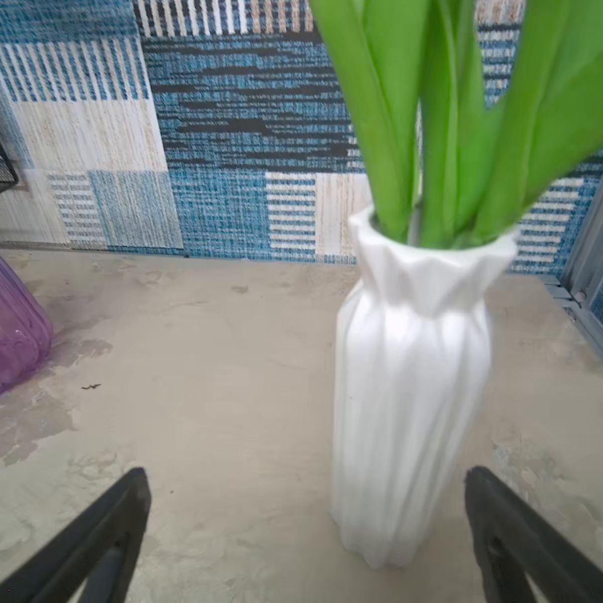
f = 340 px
(1) Does the white faceted ceramic vase lie on the left-hand or right-hand side of the gripper?
Solution: right
(2) remaining end effector advance to the white faceted ceramic vase, in mm? Number only.
Solution: 23
